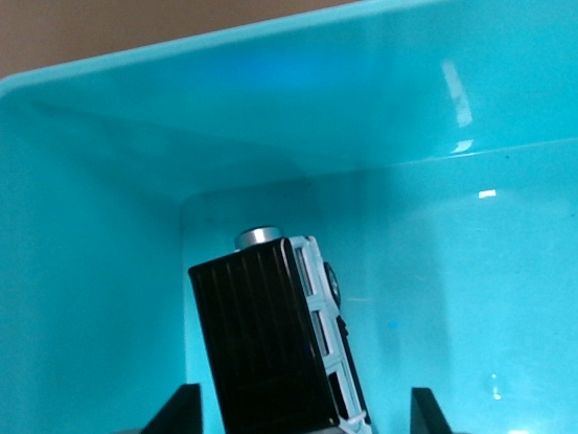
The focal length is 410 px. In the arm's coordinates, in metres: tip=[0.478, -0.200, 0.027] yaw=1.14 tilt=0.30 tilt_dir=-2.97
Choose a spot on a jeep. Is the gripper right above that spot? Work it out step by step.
Jeep: at (273, 345)
Going straight down, the gripper lands at: (309, 399)
Gap right in the image ≈ -0.009 m
Gap up in the image ≈ 0.024 m
Image right, in the arm's axes = (cos(yaw), sin(yaw)) = (cos(1.14), sin(1.14)) = (0.418, 0.909)
Image up, in the arm's axes = (-sin(yaw), cos(yaw)) = (-0.909, 0.418)
Move = gap right × image right + gap up × image up = -0.009 × (0.418, 0.909) + 0.024 × (-0.909, 0.418) = (-0.026, 0.002) m
New position = tip + move = (0.478, -0.200) + (-0.026, 0.002) = (0.452, -0.198) m
Distance to move = √((-0.026)² + 0.002²) = 0.026 m
Lined up (within 0.02 m)? 0.026 ≥ 0.02, so no
